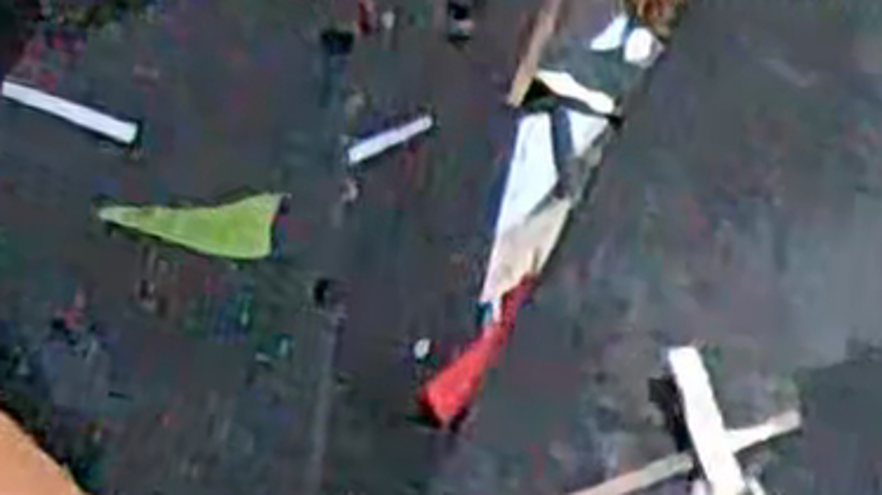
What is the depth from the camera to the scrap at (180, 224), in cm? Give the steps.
Opposite edges: (99, 219), (282, 205)
True size parallel to the image plane ≈ 8.1 cm
Apparent size = √((282 - 99)² + (219 - 205)²) = 184 px
Focal length ≈ 1800 px
Depth = focal length · true size / apparent size = 1800 · 8.1 / 184 = 79.2 cm
